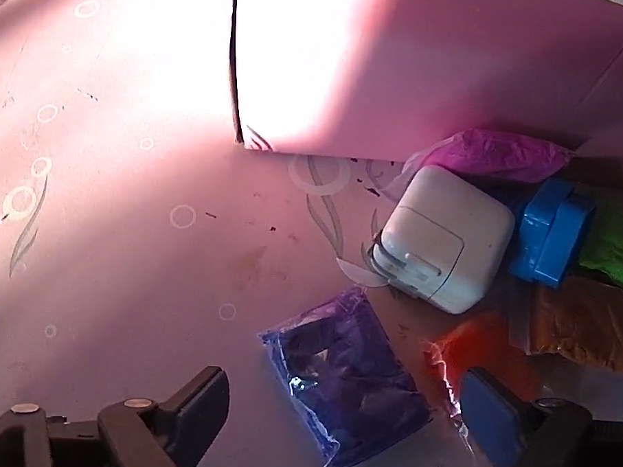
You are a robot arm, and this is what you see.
width of the white charger more than 3 in? No
Taking the purple bag @ [348, 386] as the reference point, is the magenta bag @ [496, 153] to the right or to the left in the picture? Right
which way does the pink box @ [485, 64] move in the image to get to the blue block @ [551, 235], up or down? Down
Imagine sliding the blue block @ [551, 235] to where the magenta bag @ [496, 153] is: how far left/right, up/down and forward/back does it go, by the camera's axes? I need it in inches. Left 0.9 in, up 1.2 in, back 0.0 in
